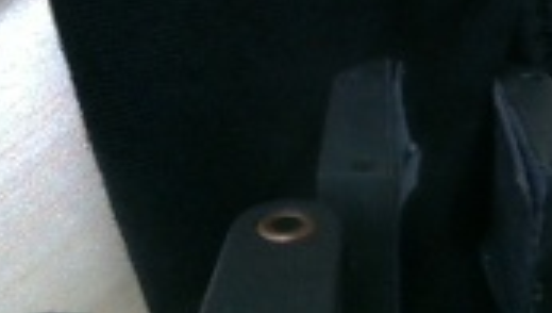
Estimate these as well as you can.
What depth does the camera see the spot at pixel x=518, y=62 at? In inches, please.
The camera is 3.8 inches from the spot at pixel x=518, y=62.
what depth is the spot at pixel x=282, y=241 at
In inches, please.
About 2.7 inches from the camera.
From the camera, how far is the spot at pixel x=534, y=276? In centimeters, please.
I'd estimate 7.4 centimeters.
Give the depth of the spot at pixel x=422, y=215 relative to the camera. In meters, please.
0.092 meters, roughly.
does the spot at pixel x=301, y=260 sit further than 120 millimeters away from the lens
No
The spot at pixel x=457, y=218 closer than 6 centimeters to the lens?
No
